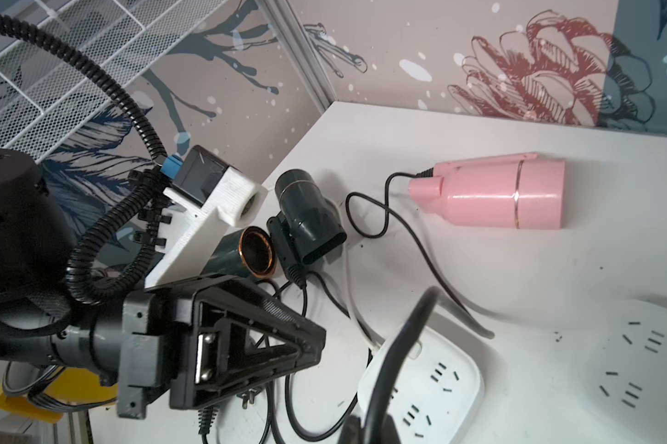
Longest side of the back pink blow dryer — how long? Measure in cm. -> Somewhere around 15.2 cm.
